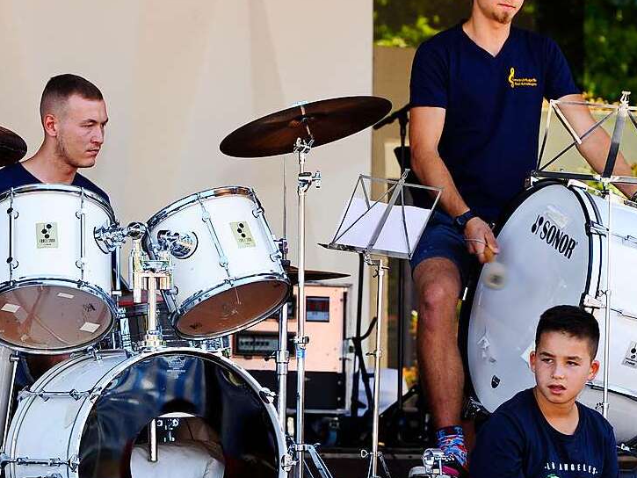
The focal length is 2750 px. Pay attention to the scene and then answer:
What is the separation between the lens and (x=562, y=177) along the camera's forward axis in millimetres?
9552

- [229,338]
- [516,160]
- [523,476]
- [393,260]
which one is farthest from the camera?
[393,260]

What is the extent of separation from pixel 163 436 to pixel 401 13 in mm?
11741

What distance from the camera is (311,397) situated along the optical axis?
13471 mm

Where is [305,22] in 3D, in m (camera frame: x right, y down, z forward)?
(-0.07, -1.18, 15.05)

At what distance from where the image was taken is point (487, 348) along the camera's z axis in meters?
9.98

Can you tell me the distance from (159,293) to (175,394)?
383mm

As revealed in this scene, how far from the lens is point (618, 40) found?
56.7ft

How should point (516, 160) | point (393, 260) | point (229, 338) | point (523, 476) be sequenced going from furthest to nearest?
point (393, 260) → point (229, 338) → point (516, 160) → point (523, 476)

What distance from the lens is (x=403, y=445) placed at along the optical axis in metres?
12.7

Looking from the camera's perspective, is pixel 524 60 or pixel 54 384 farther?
pixel 524 60

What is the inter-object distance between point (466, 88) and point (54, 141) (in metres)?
1.61

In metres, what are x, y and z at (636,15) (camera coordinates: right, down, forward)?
(1.99, -1.40, 17.18)

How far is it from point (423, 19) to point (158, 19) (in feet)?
18.9

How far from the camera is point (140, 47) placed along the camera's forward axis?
48.1ft

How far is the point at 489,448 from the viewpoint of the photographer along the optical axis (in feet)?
27.3

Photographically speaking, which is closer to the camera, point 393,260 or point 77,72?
point 77,72

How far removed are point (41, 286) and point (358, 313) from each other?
5136 mm

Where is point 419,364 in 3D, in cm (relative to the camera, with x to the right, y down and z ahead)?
(37, 46, 1012)

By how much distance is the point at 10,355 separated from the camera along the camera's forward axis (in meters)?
9.62

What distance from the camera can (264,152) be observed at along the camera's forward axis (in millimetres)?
9781

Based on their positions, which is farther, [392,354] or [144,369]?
[392,354]

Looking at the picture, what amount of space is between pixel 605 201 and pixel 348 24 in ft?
19.1
